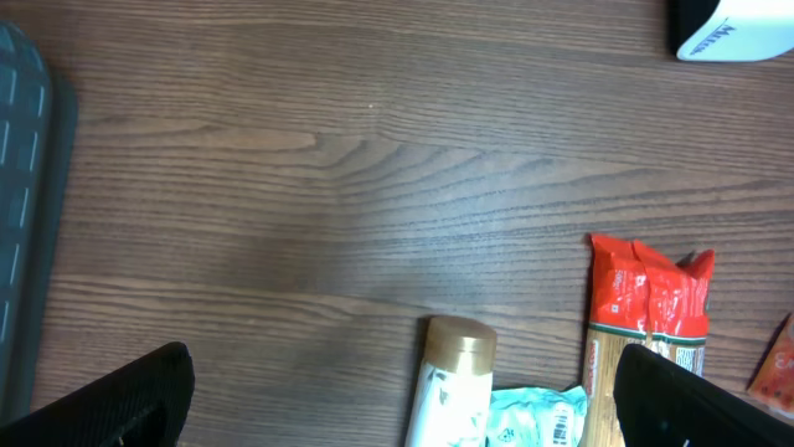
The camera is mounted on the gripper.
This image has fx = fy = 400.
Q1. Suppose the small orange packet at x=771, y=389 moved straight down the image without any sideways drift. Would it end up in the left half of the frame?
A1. no

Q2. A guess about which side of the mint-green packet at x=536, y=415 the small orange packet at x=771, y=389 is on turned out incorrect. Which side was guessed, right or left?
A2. left

